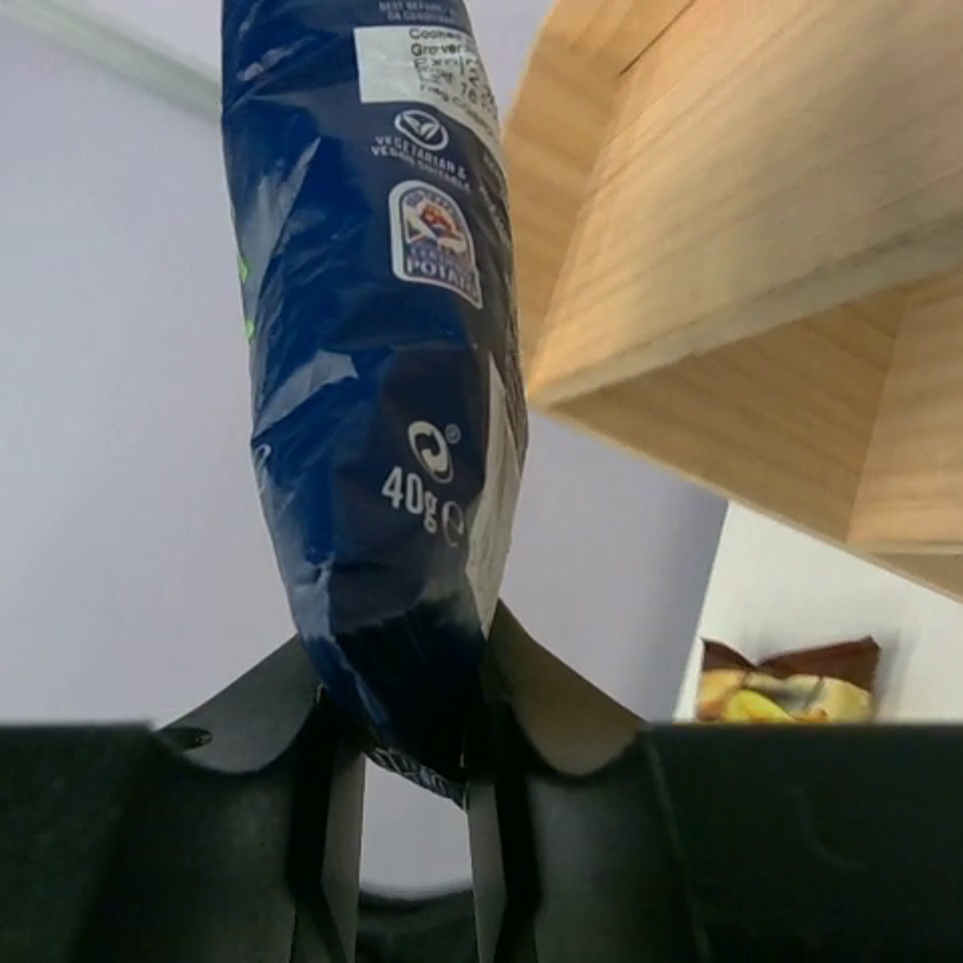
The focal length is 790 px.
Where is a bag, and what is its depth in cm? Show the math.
Location: (360, 109)
Endpoints: (253, 406), (519, 381)
Span in pixels = √((519 - 253)² + (406 - 381)²) = 267 px
Real span ≈ 3.6 cm
Distance from the camera = focal length × real span / span in pixels = 790 × 3.6 / 267 = 10.7 cm
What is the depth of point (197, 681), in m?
0.745
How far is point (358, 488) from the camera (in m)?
0.085
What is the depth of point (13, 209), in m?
0.743
